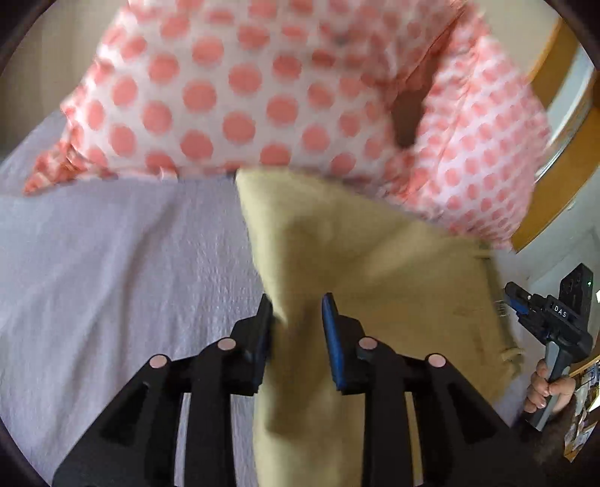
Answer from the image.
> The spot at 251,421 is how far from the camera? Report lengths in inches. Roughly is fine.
4 inches
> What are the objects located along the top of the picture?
Pillows with a polka-dot pattern.
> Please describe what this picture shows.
The picture shows a black gripper over a bed with a greyish-lavender sheet, a khaki cloth and polka-dot pillows, while a hand holding a similar black device is visible at the right.
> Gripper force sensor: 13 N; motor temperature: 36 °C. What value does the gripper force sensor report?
13 N.
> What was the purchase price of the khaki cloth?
The price of the cloth cannot be determined from the photo.
